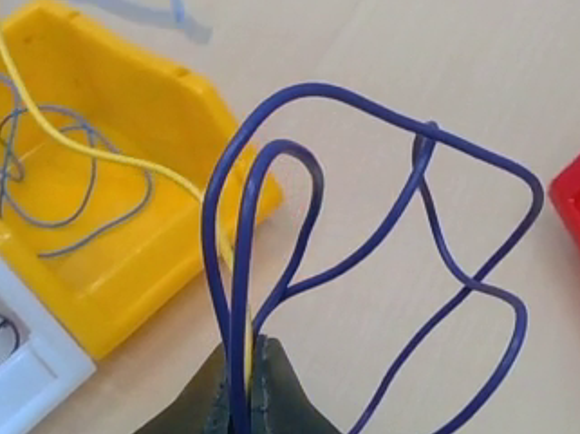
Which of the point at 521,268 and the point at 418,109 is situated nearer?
the point at 521,268

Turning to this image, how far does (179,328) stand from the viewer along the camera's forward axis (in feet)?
1.116

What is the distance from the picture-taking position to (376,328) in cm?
32.6

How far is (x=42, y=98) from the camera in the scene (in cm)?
42.3

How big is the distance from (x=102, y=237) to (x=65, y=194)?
44 mm

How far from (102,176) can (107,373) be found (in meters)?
0.130

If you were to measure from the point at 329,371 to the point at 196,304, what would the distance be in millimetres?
77

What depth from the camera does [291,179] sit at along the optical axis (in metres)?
0.392

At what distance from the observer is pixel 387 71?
0.438 m

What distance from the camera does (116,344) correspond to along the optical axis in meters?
0.307

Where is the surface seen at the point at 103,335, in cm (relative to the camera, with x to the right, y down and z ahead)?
(-8.0, 5.1, 30.2)

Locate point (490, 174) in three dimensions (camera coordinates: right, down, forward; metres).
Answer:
(0.104, -0.022, 0.375)

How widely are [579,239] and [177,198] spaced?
0.204m

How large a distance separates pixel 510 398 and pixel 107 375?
7.12 inches

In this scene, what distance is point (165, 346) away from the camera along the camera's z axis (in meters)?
0.335

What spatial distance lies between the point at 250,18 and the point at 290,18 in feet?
0.091

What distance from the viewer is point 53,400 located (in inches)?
11.48

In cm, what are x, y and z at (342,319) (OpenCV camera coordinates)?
(2.4, 4.8, 33.1)

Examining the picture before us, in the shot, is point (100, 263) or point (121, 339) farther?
point (100, 263)

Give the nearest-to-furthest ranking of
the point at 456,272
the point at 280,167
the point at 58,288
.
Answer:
the point at 58,288
the point at 456,272
the point at 280,167

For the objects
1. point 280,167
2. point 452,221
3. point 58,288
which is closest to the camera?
point 58,288

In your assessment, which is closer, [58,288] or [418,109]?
[58,288]

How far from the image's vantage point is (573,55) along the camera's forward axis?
424mm
